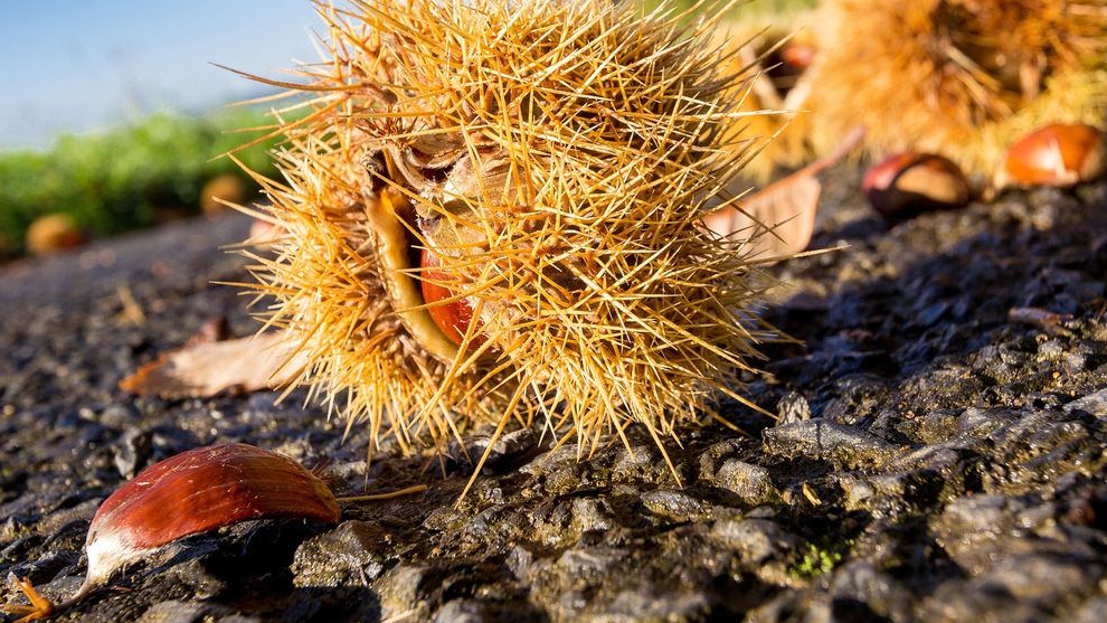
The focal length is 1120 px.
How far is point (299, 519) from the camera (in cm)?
13.3
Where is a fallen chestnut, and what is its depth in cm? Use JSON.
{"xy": [188, 510], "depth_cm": 12.6}
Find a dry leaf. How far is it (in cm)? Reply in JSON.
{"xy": [216, 368], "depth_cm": 19.0}
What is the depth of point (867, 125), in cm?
25.5
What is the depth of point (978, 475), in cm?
12.1
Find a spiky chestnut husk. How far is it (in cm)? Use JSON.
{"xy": [509, 208], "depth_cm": 13.0}
